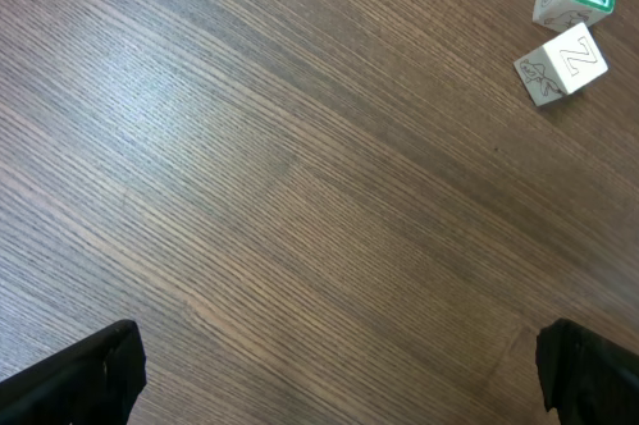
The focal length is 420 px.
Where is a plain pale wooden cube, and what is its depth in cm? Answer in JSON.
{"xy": [565, 64], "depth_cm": 22.4}
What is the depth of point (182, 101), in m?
0.217
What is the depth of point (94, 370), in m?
0.077
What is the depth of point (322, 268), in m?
0.226
